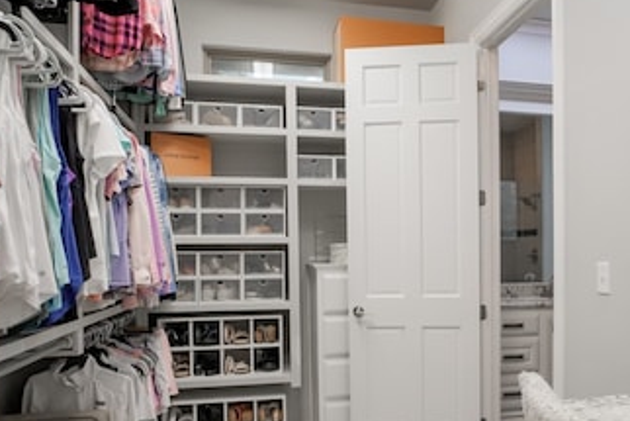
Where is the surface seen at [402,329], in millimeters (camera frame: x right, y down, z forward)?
(494, 667, 2773)

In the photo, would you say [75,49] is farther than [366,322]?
No

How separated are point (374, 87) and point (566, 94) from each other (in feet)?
3.70

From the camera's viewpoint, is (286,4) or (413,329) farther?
(286,4)

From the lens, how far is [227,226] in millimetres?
3188

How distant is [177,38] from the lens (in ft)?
9.22

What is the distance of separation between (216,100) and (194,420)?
1939mm

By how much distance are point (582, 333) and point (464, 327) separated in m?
0.88

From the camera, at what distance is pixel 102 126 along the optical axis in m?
1.81

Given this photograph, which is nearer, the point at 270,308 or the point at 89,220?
the point at 89,220

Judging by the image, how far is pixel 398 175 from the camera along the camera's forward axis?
2.84 meters

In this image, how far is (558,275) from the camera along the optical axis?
2018mm

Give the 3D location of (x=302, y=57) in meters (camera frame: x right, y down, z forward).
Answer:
(-0.05, -0.99, 3.62)

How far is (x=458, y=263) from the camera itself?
2729mm

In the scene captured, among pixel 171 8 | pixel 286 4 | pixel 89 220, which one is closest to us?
pixel 89 220

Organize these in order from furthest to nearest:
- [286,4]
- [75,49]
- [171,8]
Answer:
[286,4] > [171,8] > [75,49]

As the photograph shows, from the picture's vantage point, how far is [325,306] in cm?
298

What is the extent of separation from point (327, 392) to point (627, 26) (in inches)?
90.6

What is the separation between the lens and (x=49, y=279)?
53.8 inches

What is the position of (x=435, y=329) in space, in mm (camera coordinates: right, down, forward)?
(672, 662, 2736)

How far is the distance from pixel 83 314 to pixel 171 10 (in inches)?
58.6

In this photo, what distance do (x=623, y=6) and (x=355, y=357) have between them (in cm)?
203

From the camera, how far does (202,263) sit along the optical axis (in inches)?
124
